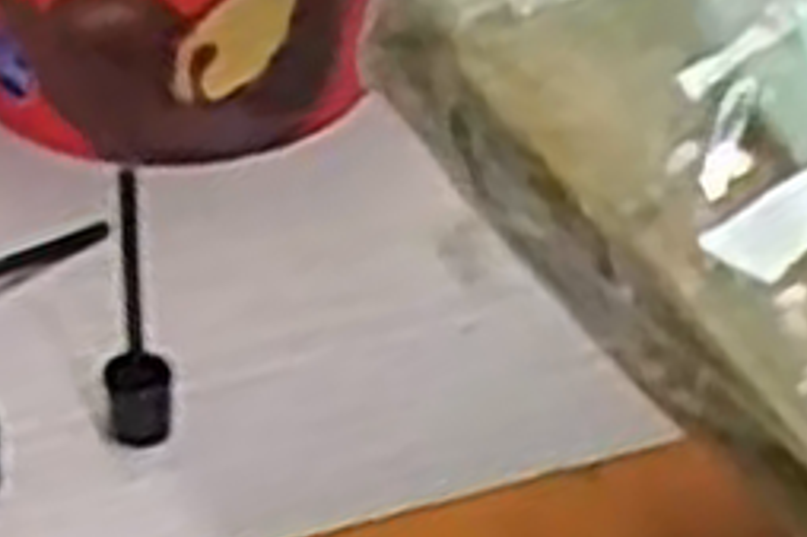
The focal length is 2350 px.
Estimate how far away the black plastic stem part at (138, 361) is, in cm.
49.2
